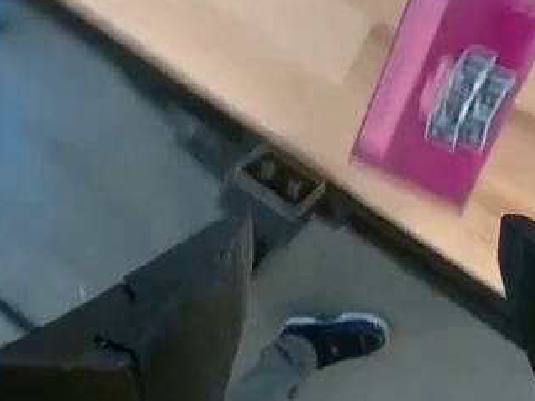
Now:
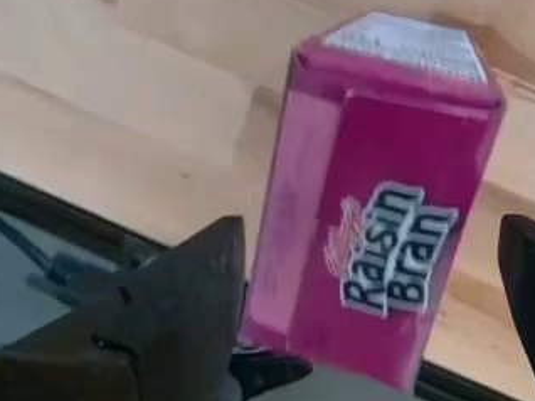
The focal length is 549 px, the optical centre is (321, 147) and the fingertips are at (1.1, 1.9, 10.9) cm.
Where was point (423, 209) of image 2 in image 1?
[494, 68]
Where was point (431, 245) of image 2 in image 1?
[494, 99]
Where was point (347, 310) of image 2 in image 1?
[427, 145]
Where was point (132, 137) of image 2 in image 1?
[271, 48]
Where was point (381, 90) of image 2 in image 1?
out of view
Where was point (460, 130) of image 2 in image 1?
[525, 23]
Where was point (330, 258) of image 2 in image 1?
[424, 101]
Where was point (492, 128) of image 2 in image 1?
out of view
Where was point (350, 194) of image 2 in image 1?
[448, 52]
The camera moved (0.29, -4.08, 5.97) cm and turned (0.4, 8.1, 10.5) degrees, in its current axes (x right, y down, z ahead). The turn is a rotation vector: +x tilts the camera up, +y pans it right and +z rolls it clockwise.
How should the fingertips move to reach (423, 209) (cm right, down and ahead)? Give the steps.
Match in image 1: (494, 68)
Lens distortion: small
Without the rotation = (494, 68) rotated by (-0.4, -8.1, -10.5) degrees = (396, 52)
Parallax in y = 52 - 209 = -157 px
Pixels from centre = 52 - 147 = -95 px
Depth = (focal length × move down - pixels from centre × move ahead) / parallax = (549 × (-4.08) - (-95) × 5.97) / (-157) = (-2239.92 - (-567.15)) / (-157) = -1672.77 / (-157) = 10.7 cm
Right of the camera = (x - centre x) × depth / focal length = (423 - 321) × 10.7 / 549 = 2.0 cm
Down from the camera = (y - centre y) × depth / focal length = (209 - 147) × 10.7 / 549 = 1.2 cm
Offset = (right, down, depth) - fingertips = (2.0, 1.2, 10.7) - (1.1, 1.9, 10.9) = (0.9, -0.7, -0.2) cm
Between the fingers? yes
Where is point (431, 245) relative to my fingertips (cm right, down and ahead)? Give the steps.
Match in image 1: (494, 99)
Lens distortion: small
Without the rotation = (494, 99) rotated by (-0.4, -8.1, -10.5) degrees = (401, 82)
Parallax in y = 82 - 245 = -163 px
Pixels from centre = 82 - 147 = -65 px
Depth = (focal length × move down - pixels from centre × move ahead) / parallax = (549 × (-4.08) - (-65) × 5.97) / (-163) = (-2239.92 - (-388.05)) / (-163) = -1851.87 / (-163) = 11.4 cm
Right of the camera = (x - centre x) × depth / focal length = (431 - 321) × 11.4 / 549 = 2.3 cm
Down from the camera = (y - centre y) × depth / focal length = (245 - 147) × 11.4 / 549 = 2.0 cm
Offset = (right, down, depth) - fingertips = (2.3, 2.0, 11.4) - (1.1, 1.9, 10.9) = (1.2, 0.1, 0.5) cm
Between the fingers? yes
